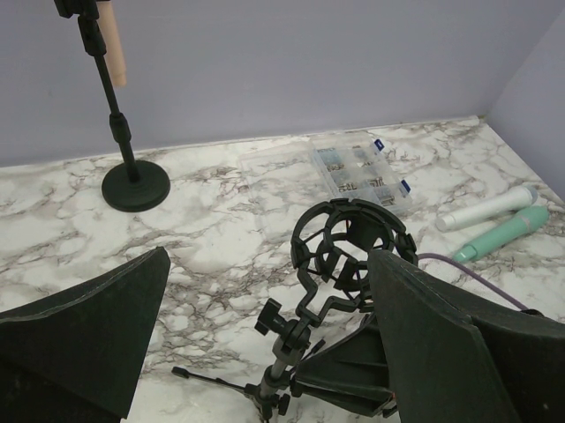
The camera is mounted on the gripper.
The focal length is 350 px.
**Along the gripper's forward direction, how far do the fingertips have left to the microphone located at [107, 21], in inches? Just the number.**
14.2

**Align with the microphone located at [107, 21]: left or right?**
left

